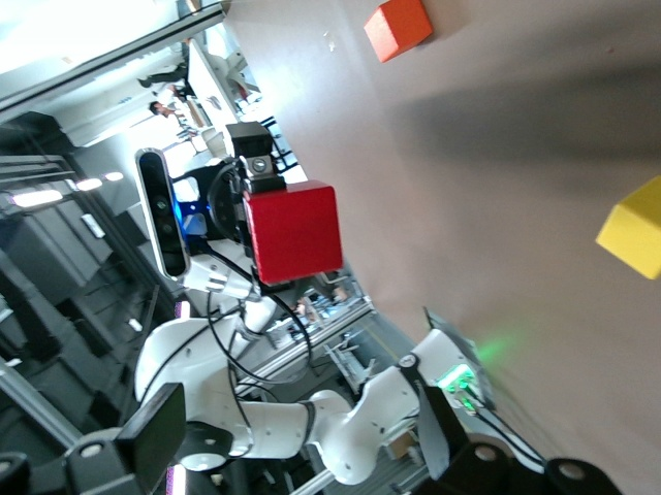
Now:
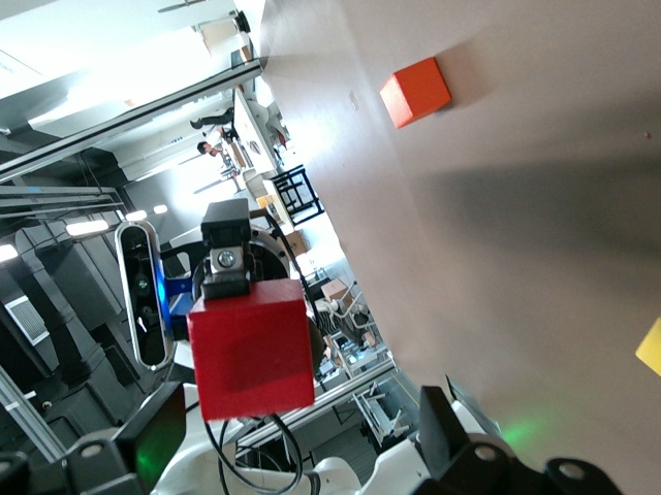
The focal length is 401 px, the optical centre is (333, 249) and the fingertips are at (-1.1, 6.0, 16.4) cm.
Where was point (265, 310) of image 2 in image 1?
[307, 195]
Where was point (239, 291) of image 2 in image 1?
[279, 185]
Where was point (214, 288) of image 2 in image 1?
[259, 183]
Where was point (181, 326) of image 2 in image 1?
[195, 242]
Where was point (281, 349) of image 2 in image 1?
[319, 224]
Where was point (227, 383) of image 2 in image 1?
[281, 252]
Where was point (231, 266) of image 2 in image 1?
[264, 171]
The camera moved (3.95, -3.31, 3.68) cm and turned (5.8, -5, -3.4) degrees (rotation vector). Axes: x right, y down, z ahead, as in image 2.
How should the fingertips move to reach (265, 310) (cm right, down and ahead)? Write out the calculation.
Same point in image 1: (307, 195)
Lens distortion: small
Corrected for the turn = (307, 195) rotated by (-5.8, 5, 3.4) degrees = (344, 236)
Shift in x = 344 − 265 = 79 px
Pixels from centre = 344 − 333 = 11 px
Depth = (focal length × move right − pixels from centre × move ahead) ÷ shift = (401 × 3.95 − 11 × 3.68) ÷ 79 = (1583.95 − 40.48) ÷ 79 = 1543.47 ÷ 79 = 19.5 cm
Right of the camera = (x − centre x) × depth ÷ focal length = (265 − 333) × 19.5 ÷ 401 = -3.3 cm
Down from the camera = (y − centre y) × depth ÷ focal length = (310 − 249) × 19.5 ÷ 401 = 3.0 cm
Offset = (right, down, depth) − fingertips = (-3.3, 3.0, 19.5) − (-1.1, 6.0, 16.4) = (-2.2, -3.0, 3.1) cm
Between the fingers? no
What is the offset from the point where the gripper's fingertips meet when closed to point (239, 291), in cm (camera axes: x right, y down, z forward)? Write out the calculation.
Same point in image 1: (279, 185)
Lens distortion: small
Corrected for the turn = (279, 185) rotated by (-5.8, 5, 3.4) degrees = (317, 224)
Shift in x = 317 − 239 = 78 px
Pixels from centre = 317 − 333 = -16 px
Depth = (focal length × move right − pixels from centre × move ahead) ÷ shift = (401 × 3.95 − (-16) × 3.68) ÷ 78 = (1583.95 − (-58.88)) ÷ 78 = 1642.83 ÷ 78 = 21.1 cm
Right of the camera = (x − centre x) × depth ÷ focal length = (239 − 333) × 21.1 ÷ 401 = -4.9 cm
Down from the camera = (y − centre y) × depth ÷ focal length = (291 − 249) × 21.1 ÷ 401 = 2.2 cm
Offset = (right, down, depth) − fingertips = (-4.9, 2.2, 21.1) − (-1.1, 6.0, 16.4) = (-3.8, -3.8, 4.7) cm
Between the fingers? no
